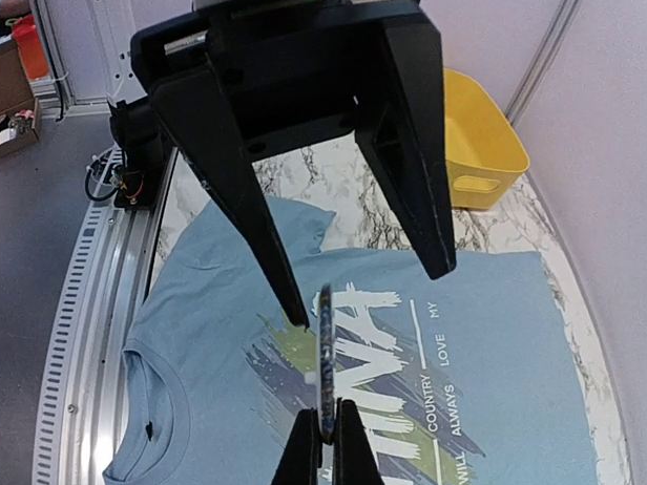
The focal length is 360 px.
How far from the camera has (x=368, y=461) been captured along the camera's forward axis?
0.066 meters

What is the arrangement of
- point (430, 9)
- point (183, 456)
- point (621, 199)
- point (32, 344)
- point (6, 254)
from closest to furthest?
point (183, 456) < point (32, 344) < point (6, 254) < point (621, 199) < point (430, 9)

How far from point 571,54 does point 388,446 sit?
0.789 metres

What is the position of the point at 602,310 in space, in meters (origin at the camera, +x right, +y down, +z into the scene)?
(0.507, 0.122, 0.515)

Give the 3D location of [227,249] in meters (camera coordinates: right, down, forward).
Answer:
(-0.128, 0.009, 0.473)

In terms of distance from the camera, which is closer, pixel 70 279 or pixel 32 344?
pixel 32 344

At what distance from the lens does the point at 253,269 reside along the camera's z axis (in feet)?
1.520

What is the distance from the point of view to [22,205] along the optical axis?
0.460 metres

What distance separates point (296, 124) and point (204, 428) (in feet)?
1.101

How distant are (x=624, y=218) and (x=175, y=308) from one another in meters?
0.712

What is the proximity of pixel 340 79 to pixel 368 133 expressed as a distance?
2.4 centimetres

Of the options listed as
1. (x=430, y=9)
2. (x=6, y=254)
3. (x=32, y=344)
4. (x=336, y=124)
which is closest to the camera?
(x=336, y=124)

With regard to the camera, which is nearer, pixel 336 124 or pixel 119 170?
pixel 336 124

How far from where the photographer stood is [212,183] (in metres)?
0.091

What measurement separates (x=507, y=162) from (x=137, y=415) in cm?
67.6

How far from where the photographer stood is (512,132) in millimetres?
573

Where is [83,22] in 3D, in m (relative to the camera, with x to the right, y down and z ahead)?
(-0.450, -0.418, 0.490)

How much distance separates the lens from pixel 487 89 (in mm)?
734

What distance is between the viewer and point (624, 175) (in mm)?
473

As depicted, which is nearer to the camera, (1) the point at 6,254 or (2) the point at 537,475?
(2) the point at 537,475

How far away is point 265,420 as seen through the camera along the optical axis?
0.356m

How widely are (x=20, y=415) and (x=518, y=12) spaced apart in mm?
1066

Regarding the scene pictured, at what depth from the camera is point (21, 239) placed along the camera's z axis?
1.401ft
